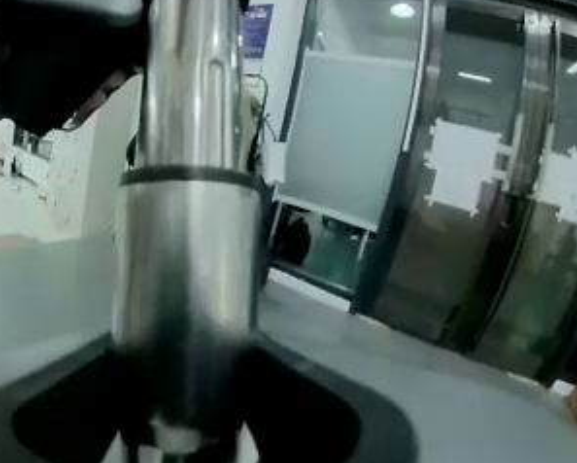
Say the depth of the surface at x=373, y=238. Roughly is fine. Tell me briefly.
Roughly 2.4m.
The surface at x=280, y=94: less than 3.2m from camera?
Yes
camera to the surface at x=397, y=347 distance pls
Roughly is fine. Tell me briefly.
Approximately 2.2m.
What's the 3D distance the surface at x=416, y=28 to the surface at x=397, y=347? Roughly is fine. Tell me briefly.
Straight line: 2.3m.
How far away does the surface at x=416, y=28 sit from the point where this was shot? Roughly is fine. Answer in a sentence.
It's about 2.0m away.
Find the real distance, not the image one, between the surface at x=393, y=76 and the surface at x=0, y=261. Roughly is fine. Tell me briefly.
Around 3.2m, point to point.
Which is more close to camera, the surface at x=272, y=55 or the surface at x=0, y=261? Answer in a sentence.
The surface at x=0, y=261 is closer to the camera.
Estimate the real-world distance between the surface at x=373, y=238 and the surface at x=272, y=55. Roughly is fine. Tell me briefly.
Around 1.6m.
